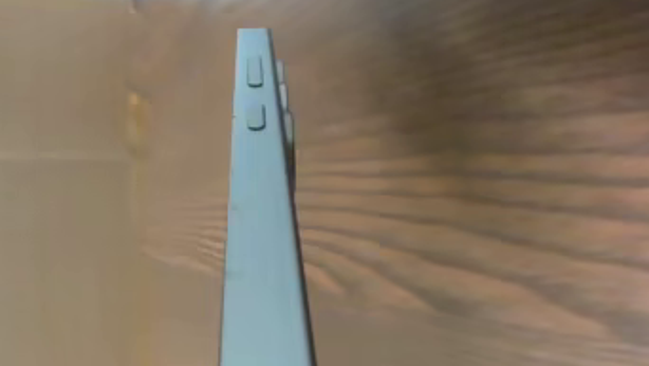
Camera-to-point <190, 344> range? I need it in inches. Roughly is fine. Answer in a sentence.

In camera coordinates, point <190, 344> has a depth of 23 inches.

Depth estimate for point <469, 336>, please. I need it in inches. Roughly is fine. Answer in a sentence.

From the viewpoint of this photo, point <469, 336> is 10 inches away.

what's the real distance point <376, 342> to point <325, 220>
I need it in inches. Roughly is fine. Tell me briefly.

Straight-line distance, point <376, 342> to point <325, 220>: 3 inches.

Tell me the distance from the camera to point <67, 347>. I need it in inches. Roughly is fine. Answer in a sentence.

The camera is separated from point <67, 347> by 28 inches.

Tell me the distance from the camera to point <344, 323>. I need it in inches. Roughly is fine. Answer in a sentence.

Point <344, 323> sits 13 inches from the camera.

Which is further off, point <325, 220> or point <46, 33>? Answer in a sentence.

Measured from the camera, the farther of point <325, 220> and point <46, 33> is point <46, 33>.

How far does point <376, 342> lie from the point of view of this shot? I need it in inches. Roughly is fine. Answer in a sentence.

Relative to the camera, point <376, 342> sits at a depth of 12 inches.

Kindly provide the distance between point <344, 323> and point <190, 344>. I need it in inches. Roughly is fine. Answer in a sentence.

The segment joining point <344, 323> and point <190, 344> has a length of 12 inches.

